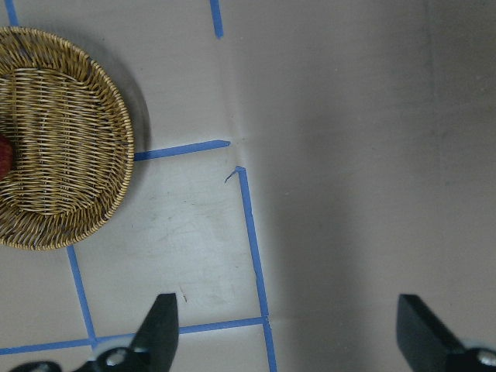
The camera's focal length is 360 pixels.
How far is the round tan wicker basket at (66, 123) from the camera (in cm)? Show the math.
True span ≈ 22.9 cm
Edges: (67, 41), (67, 245)
Span in pixels = 245 - 41 = 204 px
Distance = focal length × true span / span in pixels = 360 × 22.9 / 204 = 40.4 cm
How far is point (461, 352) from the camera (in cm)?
10.7
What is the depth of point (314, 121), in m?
0.428
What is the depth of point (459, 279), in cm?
45.4
